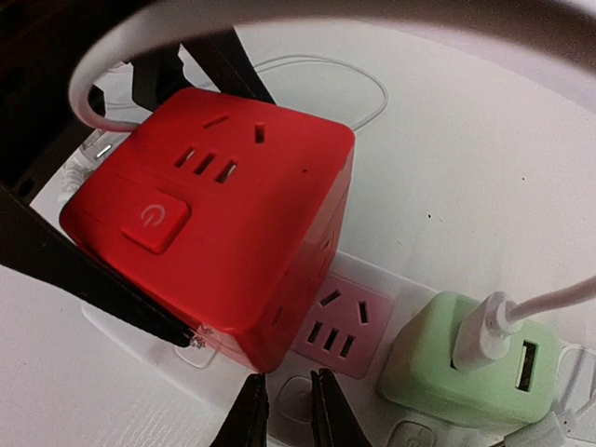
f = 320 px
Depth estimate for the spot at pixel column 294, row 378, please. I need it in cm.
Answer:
Approximately 9.9 cm.
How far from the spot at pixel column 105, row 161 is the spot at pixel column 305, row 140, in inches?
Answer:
Roughly 2.1 in.
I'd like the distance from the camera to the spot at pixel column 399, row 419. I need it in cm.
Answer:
9.0 cm.
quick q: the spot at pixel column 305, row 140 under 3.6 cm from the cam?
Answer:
no
